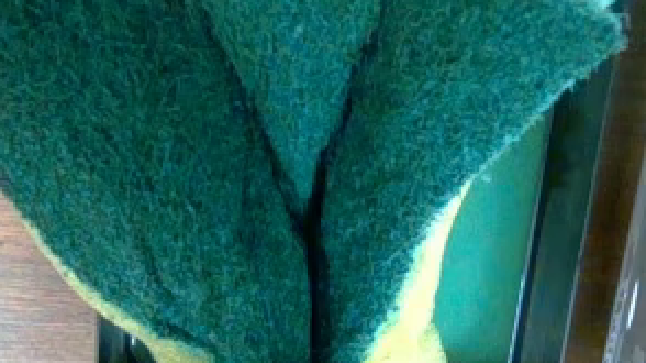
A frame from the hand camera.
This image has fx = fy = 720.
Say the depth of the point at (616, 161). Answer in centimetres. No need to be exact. It's 32 centimetres away.
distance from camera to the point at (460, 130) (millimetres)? Its depth is about 82 millimetres.
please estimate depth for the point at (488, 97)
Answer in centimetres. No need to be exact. Roughly 8 centimetres.
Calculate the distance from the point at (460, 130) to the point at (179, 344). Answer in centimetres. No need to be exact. My estimate is 4 centimetres.
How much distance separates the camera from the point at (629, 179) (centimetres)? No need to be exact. I'd estimate 32 centimetres.
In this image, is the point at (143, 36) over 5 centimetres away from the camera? yes
